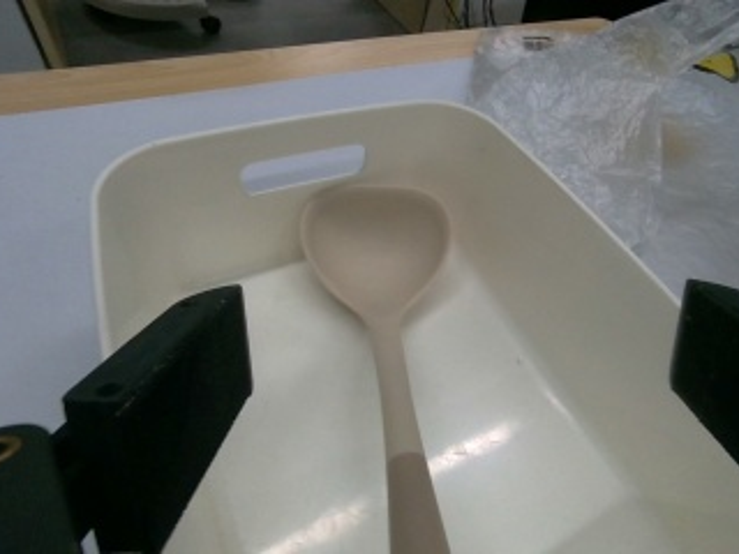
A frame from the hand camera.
[request] Which is nearer in depth, pixel column 116, row 282 or pixel column 278, row 259? Answer in a sentence.
[reply] Comparing pixel column 116, row 282 and pixel column 278, row 259, the smaller distance from the camera belongs to pixel column 116, row 282.
[request] What's the depth to the spoon seen at column 375, row 248? Answer in a sentence.
[reply] The spoon seen at column 375, row 248 is at a depth of 30.1 centimeters.
[request] If you stretched a string from the spoon seen at column 375, row 248 straight to pixel column 352, row 372, how long would it be? Answer in a sentence.
[reply] Taking depth into account, the spoon seen at column 375, row 248 and pixel column 352, row 372 are 7.6 centimeters apart.
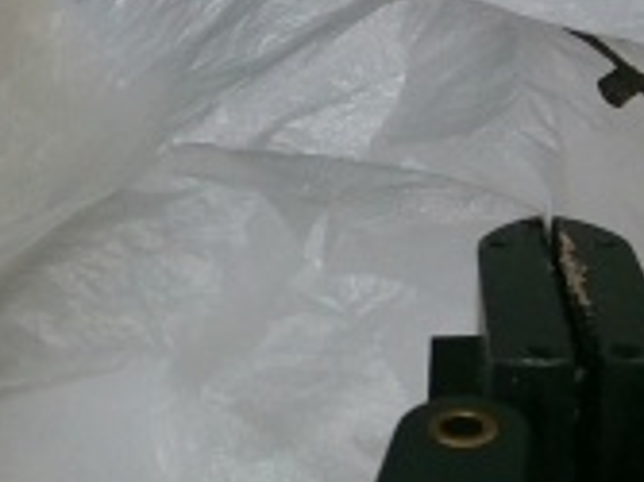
[request] Which is nearer in depth, pixel column 522, row 256 or pixel column 183, row 214? Answer in a sentence.
[reply] Comparing pixel column 522, row 256 and pixel column 183, row 214, the smaller distance from the camera belongs to pixel column 522, row 256.
[request] What's the depth to the bag seen at column 287, row 148? Answer in a sentence.
[reply] The bag seen at column 287, row 148 is at a depth of 29.8 centimeters.
[request] If you stretched a string from pixel column 183, row 214 straight to the bag seen at column 287, row 148, how long would it be? Answer in a sentence.
[reply] Taking depth into account, pixel column 183, row 214 and the bag seen at column 287, row 148 are 4.2 centimeters apart.
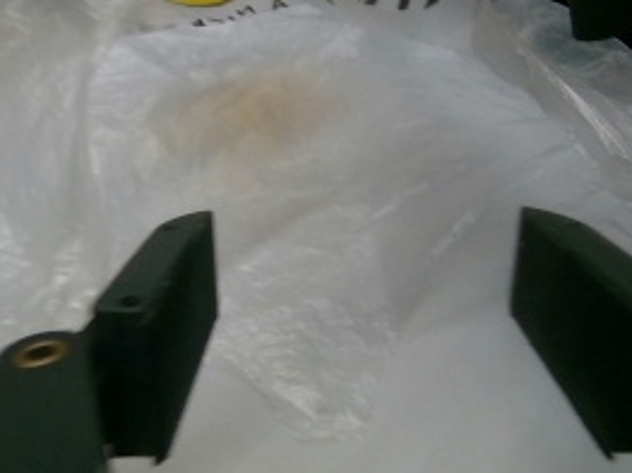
[request] Which is nearer in depth, pixel column 219, row 135 or pixel column 114, row 241? Answer in a sentence.
[reply] Comparing pixel column 219, row 135 and pixel column 114, row 241, the smaller distance from the camera belongs to pixel column 114, row 241.
[request] What's the depth to pixel column 477, row 303? Answer in a sentence.
[reply] Pixel column 477, row 303 is at a depth of 28.4 centimeters.
[request] If you stretched a string from pixel column 467, row 250 straight to pixel column 253, row 188, how long would it be? Answer in a sentence.
[reply] Taking depth into account, pixel column 467, row 250 and pixel column 253, row 188 are 13.3 centimeters apart.
